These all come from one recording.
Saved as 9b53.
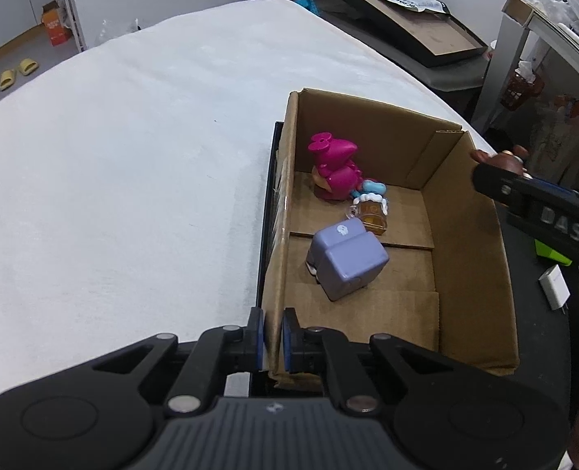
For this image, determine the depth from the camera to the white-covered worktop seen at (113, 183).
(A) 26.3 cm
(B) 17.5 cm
(A)
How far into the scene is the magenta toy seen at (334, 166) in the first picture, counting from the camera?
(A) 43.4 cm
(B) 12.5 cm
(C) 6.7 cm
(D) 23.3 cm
(D)
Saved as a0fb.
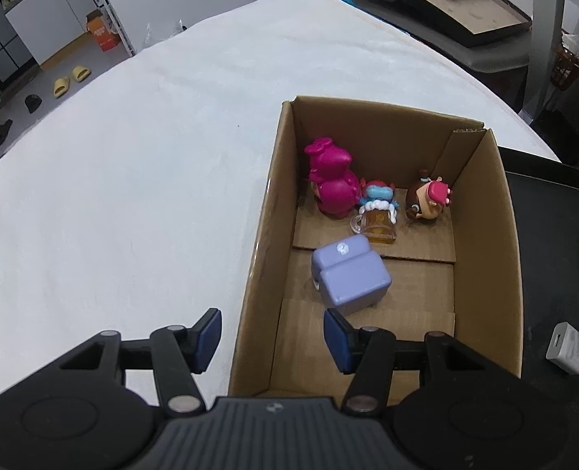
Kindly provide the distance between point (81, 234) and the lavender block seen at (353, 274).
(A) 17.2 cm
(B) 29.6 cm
(B)
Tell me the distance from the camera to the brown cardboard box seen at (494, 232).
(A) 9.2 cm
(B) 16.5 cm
(B)
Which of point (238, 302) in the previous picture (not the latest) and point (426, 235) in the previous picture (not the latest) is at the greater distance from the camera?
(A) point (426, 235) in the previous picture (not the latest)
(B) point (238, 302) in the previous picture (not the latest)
(A)
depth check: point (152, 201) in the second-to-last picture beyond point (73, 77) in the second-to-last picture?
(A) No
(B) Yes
(A)
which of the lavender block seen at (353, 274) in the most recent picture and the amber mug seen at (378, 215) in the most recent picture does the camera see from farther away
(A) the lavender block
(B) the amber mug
(B)
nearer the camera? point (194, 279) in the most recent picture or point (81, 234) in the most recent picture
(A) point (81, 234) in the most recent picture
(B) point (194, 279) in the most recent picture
(B)
